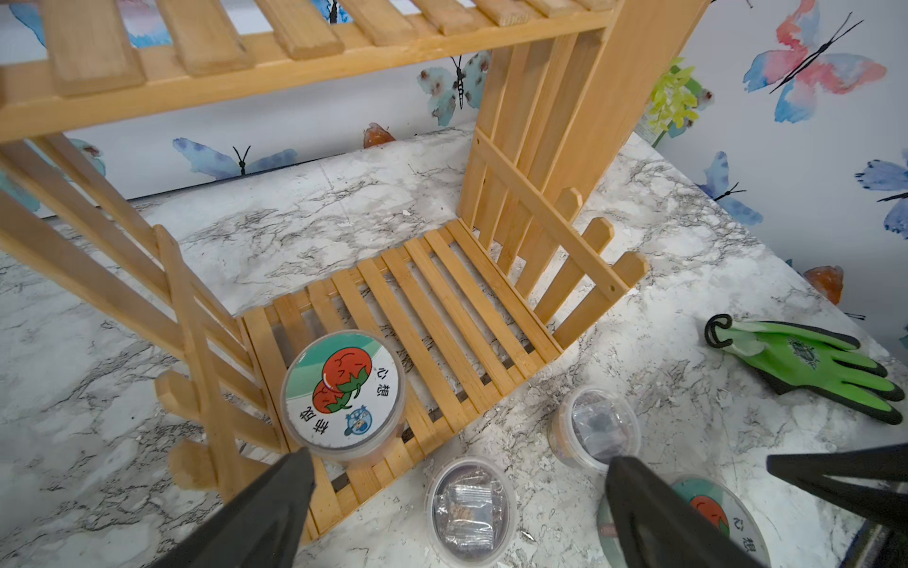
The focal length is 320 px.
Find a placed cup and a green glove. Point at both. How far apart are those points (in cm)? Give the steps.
Placed cup: at (345, 383), depth ≈ 22.2 cm
Green glove: at (799, 356), depth ≈ 40.7 cm
Offset across the image ≈ 51.7 cm
Depth offset = 40.7 - 22.2 = 18.5 cm
Distance = √(offset across the image² + depth offset²) = √(51.7² + 18.5²) = 54.9 cm
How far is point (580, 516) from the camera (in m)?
0.299
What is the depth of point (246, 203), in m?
0.420
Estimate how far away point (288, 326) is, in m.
0.326
